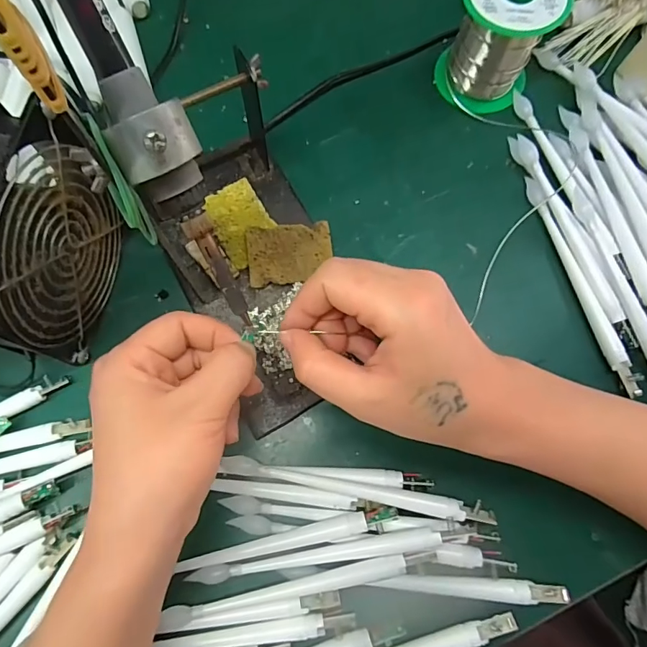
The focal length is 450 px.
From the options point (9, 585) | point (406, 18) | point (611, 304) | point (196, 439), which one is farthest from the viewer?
point (406, 18)

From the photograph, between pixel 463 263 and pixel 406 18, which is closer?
pixel 463 263

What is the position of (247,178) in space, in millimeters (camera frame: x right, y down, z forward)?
(-55, -104, 315)

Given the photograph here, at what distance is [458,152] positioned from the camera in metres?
0.340

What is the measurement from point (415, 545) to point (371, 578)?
3.0 cm

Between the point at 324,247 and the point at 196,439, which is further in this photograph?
the point at 324,247

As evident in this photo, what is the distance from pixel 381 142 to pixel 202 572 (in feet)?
1.028

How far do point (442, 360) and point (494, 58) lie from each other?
0.812 feet

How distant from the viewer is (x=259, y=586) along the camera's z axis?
25.1 centimetres

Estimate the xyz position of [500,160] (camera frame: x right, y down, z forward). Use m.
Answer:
(0.129, -0.120, 0.339)

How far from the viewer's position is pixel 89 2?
0.463 ft

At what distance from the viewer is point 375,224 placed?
324mm

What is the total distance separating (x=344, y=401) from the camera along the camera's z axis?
206 mm

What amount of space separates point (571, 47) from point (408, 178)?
0.163 m

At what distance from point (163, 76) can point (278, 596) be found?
0.371 meters

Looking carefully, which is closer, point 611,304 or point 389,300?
point 389,300

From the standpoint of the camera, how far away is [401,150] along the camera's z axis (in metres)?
0.338

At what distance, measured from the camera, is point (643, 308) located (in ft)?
0.978

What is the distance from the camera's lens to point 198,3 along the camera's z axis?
36.6 centimetres

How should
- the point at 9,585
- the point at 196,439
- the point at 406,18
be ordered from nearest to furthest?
1. the point at 196,439
2. the point at 9,585
3. the point at 406,18

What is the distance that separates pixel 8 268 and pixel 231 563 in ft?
0.648

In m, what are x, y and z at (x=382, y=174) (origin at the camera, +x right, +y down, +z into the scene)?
(0.042, -0.110, 0.333)

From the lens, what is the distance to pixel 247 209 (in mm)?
303
